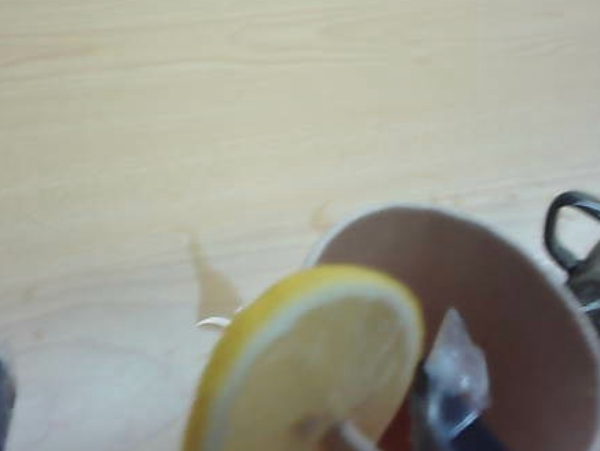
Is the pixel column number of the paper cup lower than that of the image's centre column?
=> no
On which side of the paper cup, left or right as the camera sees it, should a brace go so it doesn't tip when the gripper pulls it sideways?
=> left
